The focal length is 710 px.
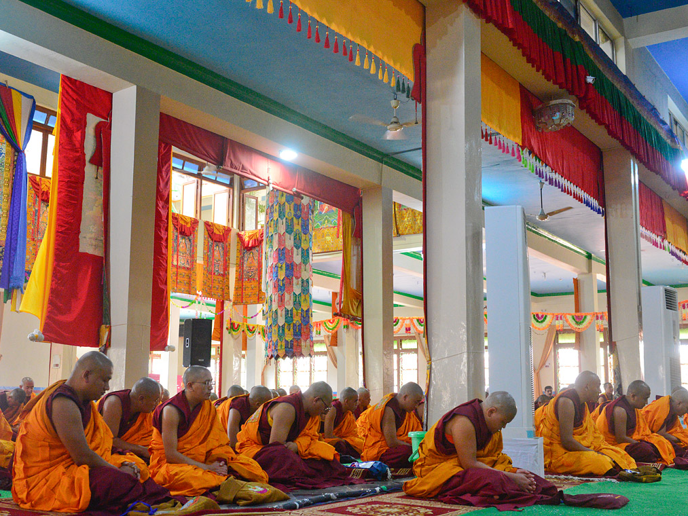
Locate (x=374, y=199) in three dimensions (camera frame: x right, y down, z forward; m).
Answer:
(0.42, -0.81, 9.91)

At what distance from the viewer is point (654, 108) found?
961 centimetres

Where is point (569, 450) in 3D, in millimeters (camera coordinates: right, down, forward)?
(1978, 1689, 6280)

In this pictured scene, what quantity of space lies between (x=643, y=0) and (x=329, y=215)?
6623mm

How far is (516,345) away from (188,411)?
253 cm

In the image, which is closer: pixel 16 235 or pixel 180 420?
pixel 180 420

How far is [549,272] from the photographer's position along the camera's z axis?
709 inches

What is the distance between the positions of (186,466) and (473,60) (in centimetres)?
374

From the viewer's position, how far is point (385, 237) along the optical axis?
9.81 meters

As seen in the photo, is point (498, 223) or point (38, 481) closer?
point (38, 481)

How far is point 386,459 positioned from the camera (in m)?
6.53

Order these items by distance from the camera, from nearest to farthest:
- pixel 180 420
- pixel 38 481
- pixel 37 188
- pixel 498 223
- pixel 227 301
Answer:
pixel 38 481, pixel 180 420, pixel 498 223, pixel 37 188, pixel 227 301

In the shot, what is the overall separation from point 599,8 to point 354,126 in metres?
3.48

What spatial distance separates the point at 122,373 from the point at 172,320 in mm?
9332

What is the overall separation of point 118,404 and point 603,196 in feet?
22.9

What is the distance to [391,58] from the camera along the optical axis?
557 cm

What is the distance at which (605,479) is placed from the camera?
19.4 feet

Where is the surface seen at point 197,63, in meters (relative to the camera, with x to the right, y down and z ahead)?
(-1.48, -1.97, 7.21)

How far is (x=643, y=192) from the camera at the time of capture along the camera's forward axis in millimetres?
10595

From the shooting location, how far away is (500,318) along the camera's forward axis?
5.67 meters

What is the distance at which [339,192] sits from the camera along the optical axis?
968 cm

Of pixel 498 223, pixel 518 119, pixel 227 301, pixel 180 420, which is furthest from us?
pixel 227 301
